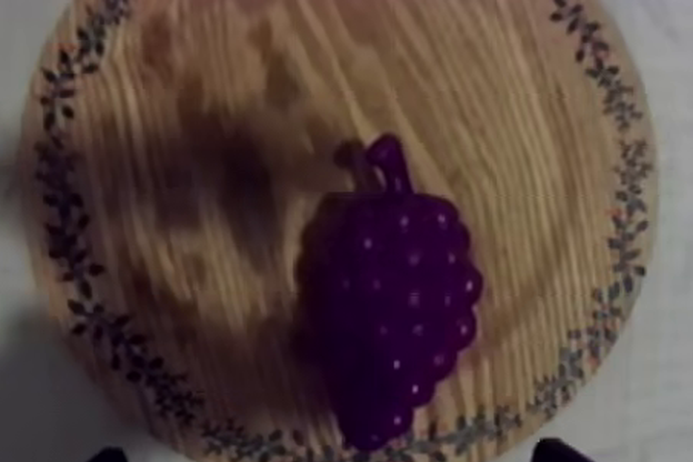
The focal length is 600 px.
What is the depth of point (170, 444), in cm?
30.9
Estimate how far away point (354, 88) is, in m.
0.299
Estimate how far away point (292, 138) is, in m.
0.299
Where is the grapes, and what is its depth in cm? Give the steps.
Location: (390, 315)
Edges: (307, 314), (471, 265)
Span in pixels = √((471 − 307)² + (314 − 265)²) = 171 px
True span ≈ 8.7 cm
Depth = focal length × true span / span in pixels = 600 × 8.7 / 171 = 30.5 cm
